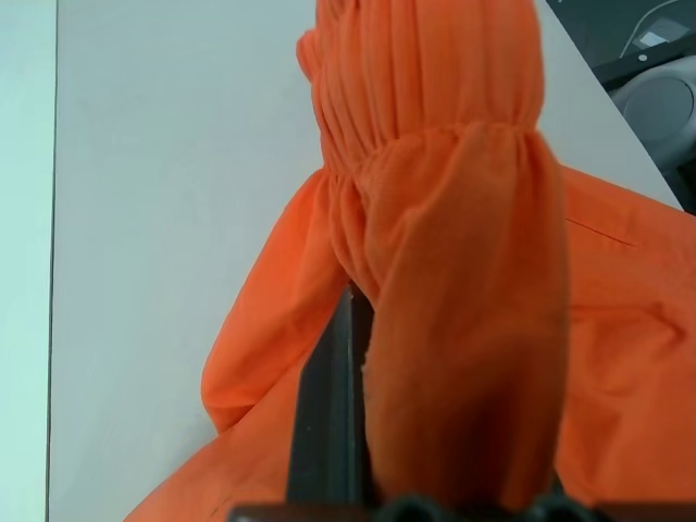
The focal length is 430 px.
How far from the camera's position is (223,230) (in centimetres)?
26.6

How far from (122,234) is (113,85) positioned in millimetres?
137

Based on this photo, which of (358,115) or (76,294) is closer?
(358,115)

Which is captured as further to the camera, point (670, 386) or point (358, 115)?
point (670, 386)

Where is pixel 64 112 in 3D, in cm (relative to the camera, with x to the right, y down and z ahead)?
(-21.9, -11.4, 32.8)

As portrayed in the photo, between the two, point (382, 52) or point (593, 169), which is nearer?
point (382, 52)

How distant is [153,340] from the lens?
0.245 metres

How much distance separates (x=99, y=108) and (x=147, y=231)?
0.410 ft

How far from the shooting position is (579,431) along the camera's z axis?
0.544 feet

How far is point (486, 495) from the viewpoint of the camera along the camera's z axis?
6.7 cm

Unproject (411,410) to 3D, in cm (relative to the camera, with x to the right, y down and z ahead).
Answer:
(1.0, 2.4, 6.8)

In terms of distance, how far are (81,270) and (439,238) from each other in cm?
27.0

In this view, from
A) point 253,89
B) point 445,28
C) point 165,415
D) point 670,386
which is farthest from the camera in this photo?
point 253,89

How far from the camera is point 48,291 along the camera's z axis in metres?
0.264

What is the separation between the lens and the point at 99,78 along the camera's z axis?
337 millimetres

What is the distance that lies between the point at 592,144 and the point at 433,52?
0.730 ft

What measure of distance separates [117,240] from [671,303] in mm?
297

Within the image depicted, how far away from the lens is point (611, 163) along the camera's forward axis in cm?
24.0

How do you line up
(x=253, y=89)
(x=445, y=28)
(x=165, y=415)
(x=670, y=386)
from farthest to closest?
(x=253, y=89) → (x=165, y=415) → (x=670, y=386) → (x=445, y=28)

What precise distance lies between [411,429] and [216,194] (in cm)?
24.0

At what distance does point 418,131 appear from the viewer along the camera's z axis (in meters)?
0.068

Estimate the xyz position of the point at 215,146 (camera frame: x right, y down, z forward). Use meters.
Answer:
(-0.091, -0.078, 0.294)

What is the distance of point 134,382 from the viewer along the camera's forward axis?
9.29 inches
